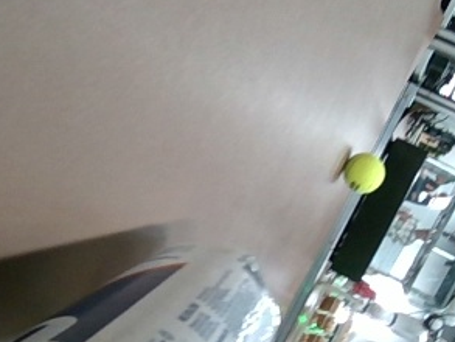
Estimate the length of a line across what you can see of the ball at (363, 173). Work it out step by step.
Actual size: about 6.7 cm
Opposite edges: (350, 187), (378, 158)
Size in the image = sqrt((378 - 350)^2 + (187 - 158)^2) = 40 px
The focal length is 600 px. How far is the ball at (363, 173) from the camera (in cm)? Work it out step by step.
Depth = focal length * actual size / size in the image = 600 * 6.7 / 40 = 100.5 cm
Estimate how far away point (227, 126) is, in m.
0.319
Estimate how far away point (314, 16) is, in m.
0.370
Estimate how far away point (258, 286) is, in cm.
23.5
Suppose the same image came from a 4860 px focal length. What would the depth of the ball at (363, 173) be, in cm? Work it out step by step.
Depth = focal length * actual size / size in the image = 4860 * 6.7 / 40 = 814.0 cm
